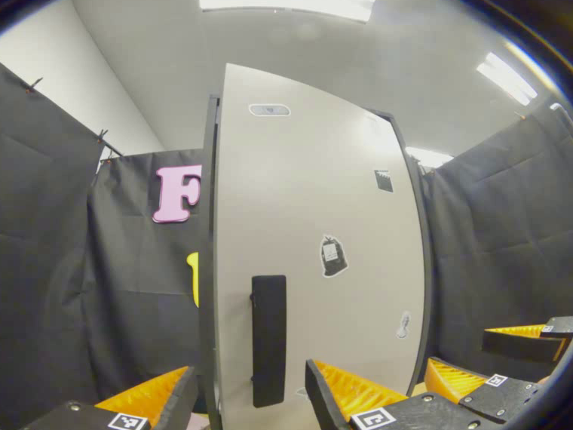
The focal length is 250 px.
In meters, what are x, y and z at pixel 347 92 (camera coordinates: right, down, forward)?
(0.722, -1.502, 2.253)

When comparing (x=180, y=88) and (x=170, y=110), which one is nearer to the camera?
(x=180, y=88)

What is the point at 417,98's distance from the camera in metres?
2.160

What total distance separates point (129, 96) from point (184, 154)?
6.095 ft

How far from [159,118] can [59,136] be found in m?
2.240

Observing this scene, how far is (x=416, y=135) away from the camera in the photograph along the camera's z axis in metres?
2.863

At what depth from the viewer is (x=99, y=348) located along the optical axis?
648 mm

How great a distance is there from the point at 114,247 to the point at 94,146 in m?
0.714

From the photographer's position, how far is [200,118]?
8.980ft

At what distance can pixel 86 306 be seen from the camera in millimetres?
710

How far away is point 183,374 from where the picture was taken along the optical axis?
101 mm

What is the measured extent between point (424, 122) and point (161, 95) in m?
3.200

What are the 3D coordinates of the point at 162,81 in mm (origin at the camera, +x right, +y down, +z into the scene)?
(-1214, -1695, 1970)

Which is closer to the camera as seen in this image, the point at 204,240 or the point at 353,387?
the point at 353,387

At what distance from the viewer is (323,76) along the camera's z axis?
2.051 m

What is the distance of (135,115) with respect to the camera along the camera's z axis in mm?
2229
